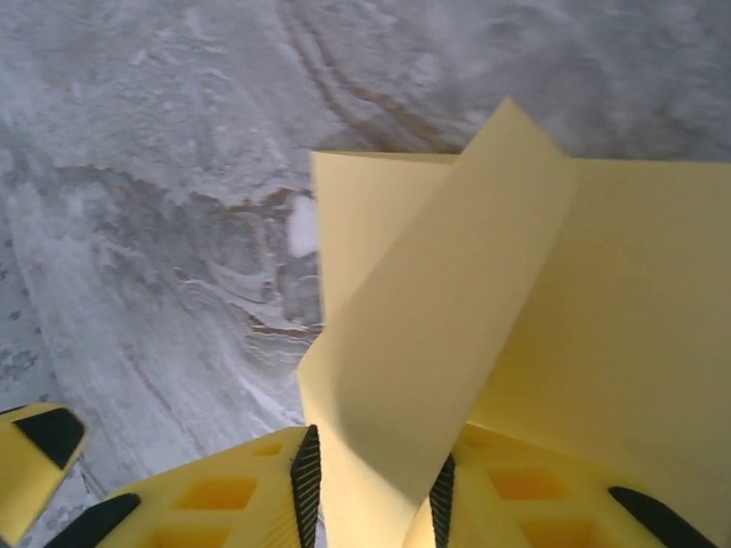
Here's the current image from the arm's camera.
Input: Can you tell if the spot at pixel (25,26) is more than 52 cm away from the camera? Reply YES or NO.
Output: NO
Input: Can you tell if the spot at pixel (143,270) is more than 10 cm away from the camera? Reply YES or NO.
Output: YES
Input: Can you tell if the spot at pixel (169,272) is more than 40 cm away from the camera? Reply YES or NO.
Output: NO
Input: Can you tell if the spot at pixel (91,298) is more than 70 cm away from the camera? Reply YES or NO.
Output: NO
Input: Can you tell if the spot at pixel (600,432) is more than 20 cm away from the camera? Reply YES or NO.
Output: NO
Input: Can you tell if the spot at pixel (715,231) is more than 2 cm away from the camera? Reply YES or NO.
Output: YES
